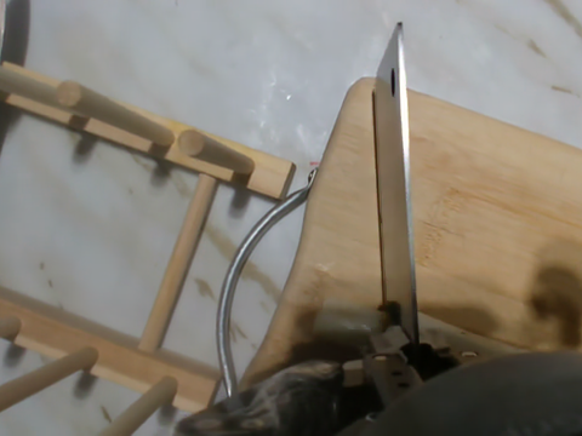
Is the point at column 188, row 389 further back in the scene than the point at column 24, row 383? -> yes
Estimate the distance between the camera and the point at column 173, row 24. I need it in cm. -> 29.4cm
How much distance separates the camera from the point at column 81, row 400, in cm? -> 29.7cm
